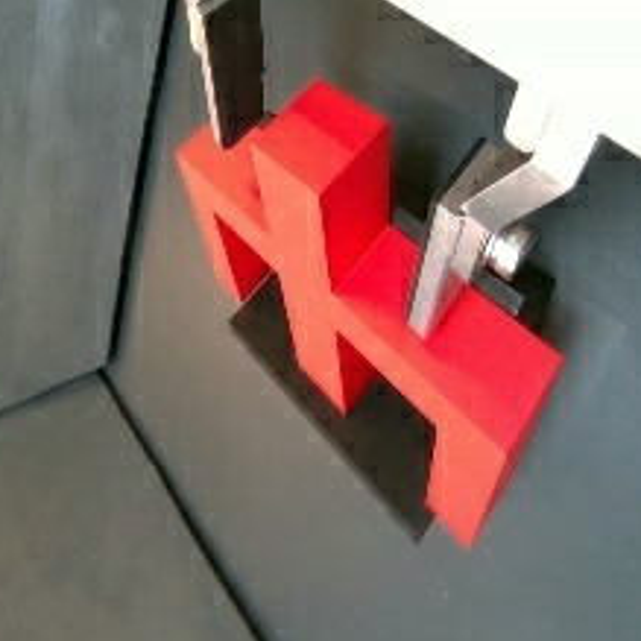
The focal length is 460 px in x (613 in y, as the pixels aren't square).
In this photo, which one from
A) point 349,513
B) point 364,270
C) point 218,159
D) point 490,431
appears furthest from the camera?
point 349,513

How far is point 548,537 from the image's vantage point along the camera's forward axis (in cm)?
18.6

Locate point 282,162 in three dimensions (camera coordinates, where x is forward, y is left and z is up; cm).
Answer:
(13.0, 1.1, 3.4)

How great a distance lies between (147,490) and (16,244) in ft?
0.570

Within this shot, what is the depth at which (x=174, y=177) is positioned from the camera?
30.9 cm

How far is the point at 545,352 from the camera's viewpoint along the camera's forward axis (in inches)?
5.18

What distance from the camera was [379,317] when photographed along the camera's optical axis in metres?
0.143

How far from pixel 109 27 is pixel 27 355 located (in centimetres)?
21.4

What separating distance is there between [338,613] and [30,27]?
0.335 metres

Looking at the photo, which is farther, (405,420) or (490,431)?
(405,420)

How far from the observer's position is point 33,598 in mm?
322

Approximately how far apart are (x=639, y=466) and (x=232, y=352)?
0.690 feet

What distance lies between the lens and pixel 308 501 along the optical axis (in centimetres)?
26.2

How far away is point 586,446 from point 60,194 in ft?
1.124

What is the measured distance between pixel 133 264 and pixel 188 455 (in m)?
0.120

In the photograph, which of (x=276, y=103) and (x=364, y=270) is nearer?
(x=364, y=270)

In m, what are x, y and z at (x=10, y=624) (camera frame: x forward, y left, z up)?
(0.318, 0.221, -0.163)

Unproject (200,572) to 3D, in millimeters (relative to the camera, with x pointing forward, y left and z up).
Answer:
(314, 83, -130)

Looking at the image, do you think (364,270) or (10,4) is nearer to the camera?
(364,270)

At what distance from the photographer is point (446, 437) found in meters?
0.140

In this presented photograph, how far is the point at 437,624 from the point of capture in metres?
0.220

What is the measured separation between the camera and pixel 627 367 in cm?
16.4

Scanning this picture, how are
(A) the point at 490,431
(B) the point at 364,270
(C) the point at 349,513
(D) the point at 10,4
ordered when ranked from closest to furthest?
(A) the point at 490,431 → (B) the point at 364,270 → (C) the point at 349,513 → (D) the point at 10,4
